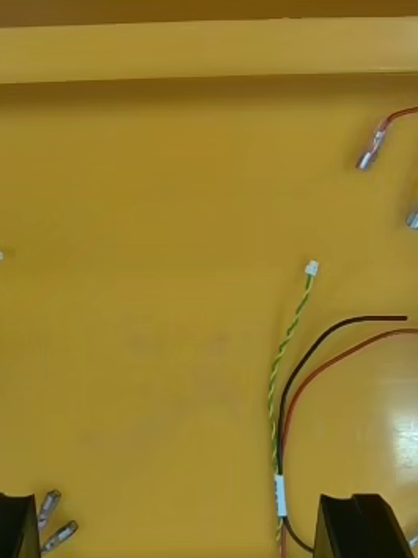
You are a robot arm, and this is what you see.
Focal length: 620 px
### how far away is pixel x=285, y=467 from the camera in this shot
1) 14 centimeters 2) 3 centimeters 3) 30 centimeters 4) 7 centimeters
3) 30 centimeters

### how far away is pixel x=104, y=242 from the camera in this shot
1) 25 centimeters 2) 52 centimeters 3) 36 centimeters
1) 25 centimeters

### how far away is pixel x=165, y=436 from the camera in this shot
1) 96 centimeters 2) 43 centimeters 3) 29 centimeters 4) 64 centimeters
3) 29 centimeters

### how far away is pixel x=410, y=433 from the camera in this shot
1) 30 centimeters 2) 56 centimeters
1) 30 centimeters

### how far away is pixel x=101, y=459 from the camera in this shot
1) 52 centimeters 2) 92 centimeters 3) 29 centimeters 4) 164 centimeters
3) 29 centimeters

